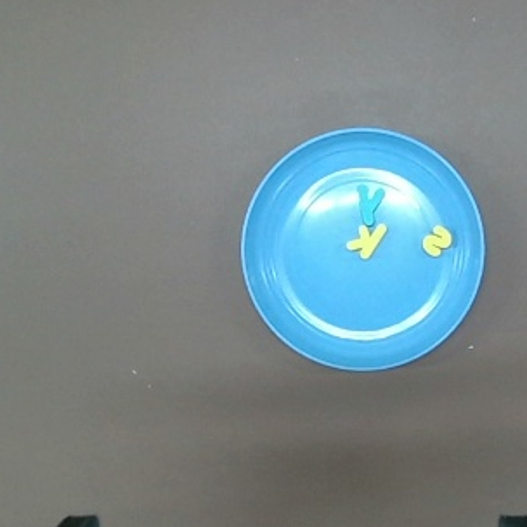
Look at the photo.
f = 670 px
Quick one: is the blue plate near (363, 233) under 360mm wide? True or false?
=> True.
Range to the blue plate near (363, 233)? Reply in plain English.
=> The z-distance from the camera to the blue plate near (363, 233) is 55.7cm.
